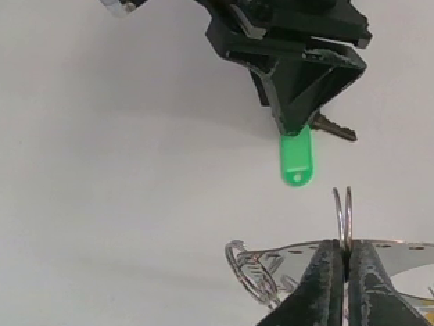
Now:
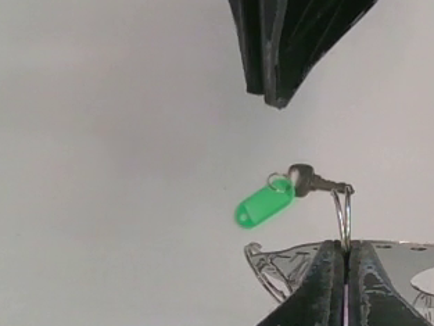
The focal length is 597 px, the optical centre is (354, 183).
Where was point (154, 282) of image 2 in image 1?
[165, 207]
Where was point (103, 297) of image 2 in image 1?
[109, 217]
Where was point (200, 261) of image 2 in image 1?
[215, 191]
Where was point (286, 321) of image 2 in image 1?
on the gripper
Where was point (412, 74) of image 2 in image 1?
out of view
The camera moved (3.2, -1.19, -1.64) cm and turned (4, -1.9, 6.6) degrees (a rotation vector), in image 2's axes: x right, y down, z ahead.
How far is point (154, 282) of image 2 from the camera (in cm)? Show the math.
Same point in image 1: (165, 207)
Lens distortion: small
Corrected for the turn = (165, 207) rotated by (-4, 1.9, -6.6) degrees = (192, 269)
Disparity in x = 192 − 154 = 38 px
Pixels from centre = 192 − 354 = -162 px
Depth = (focal length × move right − pixels from centre × move ahead) ÷ disparity = (597 × 3.2 − (-162) × (-1.64)) ÷ 38 = (1910.4 − 265.68) ÷ 38 = 1644.72 ÷ 38 = 43.3 cm
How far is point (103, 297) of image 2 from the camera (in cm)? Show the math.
Same point in image 1: (109, 217)
Lens distortion: small
Corrected for the turn = (109, 217) rotated by (-4, 1.9, -6.6) degrees = (138, 285)
Disparity in x = 138 − 103 = 35 px
Pixels from centre = 138 − 354 = -216 px
Depth = (focal length × move right − pixels from centre × move ahead) ÷ disparity = (597 × 3.2 − (-216) × (-1.64)) ÷ 35 = (1910.4 − 354.24) ÷ 35 = 1556.16 ÷ 35 = 44.5 cm
